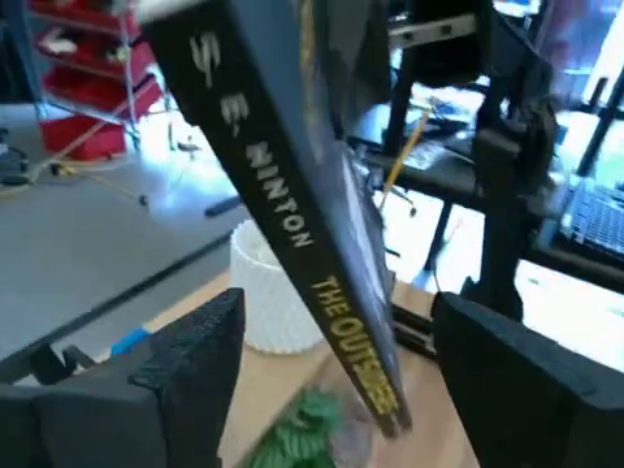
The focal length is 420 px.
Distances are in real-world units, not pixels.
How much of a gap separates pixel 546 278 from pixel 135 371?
973mm

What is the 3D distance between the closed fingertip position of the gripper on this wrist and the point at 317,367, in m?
0.369

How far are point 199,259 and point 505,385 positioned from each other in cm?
227.1

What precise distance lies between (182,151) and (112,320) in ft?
6.609

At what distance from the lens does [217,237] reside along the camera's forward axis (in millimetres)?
2465

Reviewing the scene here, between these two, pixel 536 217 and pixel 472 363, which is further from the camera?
pixel 536 217

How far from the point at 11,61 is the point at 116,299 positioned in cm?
221.7

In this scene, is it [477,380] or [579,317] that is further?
[579,317]

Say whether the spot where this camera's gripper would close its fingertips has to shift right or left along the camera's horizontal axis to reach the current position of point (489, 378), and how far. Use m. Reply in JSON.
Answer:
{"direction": "right", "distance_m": 0.025}

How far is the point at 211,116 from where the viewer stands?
0.259ft

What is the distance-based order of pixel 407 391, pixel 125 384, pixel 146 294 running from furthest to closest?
pixel 146 294 → pixel 407 391 → pixel 125 384

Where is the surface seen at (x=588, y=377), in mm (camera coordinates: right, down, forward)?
(41, 21, 62)

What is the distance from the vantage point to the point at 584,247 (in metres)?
0.864

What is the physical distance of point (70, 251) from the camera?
2181 millimetres

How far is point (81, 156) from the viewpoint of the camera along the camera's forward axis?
303.8cm

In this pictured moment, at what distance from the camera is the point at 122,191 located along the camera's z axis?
281.5 cm

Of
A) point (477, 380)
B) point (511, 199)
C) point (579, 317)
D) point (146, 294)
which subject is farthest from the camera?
point (146, 294)

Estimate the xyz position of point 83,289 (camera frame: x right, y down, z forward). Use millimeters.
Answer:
(-1073, 260, 1941)

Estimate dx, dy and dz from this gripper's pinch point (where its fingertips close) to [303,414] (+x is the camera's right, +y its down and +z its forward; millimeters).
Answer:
(-17, 165, 320)

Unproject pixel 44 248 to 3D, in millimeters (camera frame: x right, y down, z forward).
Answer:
(-1413, 79, 2176)

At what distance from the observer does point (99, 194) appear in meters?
2.741

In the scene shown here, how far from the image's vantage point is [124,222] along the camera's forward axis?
248.2 centimetres

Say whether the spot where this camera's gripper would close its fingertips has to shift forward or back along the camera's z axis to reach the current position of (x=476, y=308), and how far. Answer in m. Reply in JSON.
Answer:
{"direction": "back", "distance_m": 0.020}

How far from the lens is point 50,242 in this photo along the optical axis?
222.9cm

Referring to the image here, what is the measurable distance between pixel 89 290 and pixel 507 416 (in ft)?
7.105

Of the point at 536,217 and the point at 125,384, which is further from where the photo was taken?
the point at 536,217

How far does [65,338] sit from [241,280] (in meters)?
1.575
